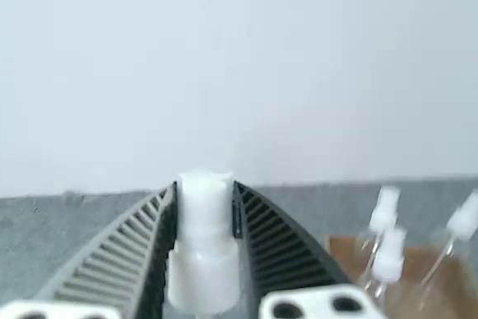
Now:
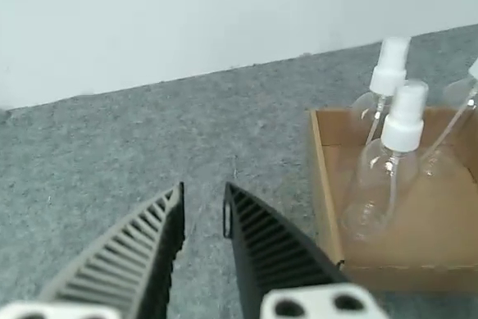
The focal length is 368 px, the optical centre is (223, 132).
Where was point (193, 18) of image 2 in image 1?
[239, 144]
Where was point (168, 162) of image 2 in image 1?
hidden
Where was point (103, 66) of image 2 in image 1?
[163, 170]
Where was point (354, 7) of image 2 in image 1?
[369, 153]
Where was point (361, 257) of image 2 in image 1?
out of view
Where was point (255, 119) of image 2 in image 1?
hidden
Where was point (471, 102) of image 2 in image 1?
[449, 251]
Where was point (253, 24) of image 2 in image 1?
[286, 154]
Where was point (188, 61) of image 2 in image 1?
[229, 175]
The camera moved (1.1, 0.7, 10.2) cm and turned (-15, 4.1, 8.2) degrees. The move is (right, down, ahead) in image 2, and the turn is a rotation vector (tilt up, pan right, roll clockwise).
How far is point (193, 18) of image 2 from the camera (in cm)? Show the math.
Match in image 1: (239, 144)
Lens distortion: small
With the camera's turn undone = (239, 144) rotated by (15, -4.1, -8.2) degrees = (207, 46)
Disparity in y = 46 − 18 = 28 px
Pixels from centre = 46 − 132 = -86 px
Depth = (focal length × move down − pixels from centre × move ahead) / disparity = (368 × 0.7 − (-86) × 10.2) / 28 = (257.6 − (-877.2)) / 28 = 1134.8 / 28 = 40.5 cm
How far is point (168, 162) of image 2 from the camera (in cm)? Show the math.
Match in image 1: hidden, so can't triangulate
Depth ≈ 35.4 cm
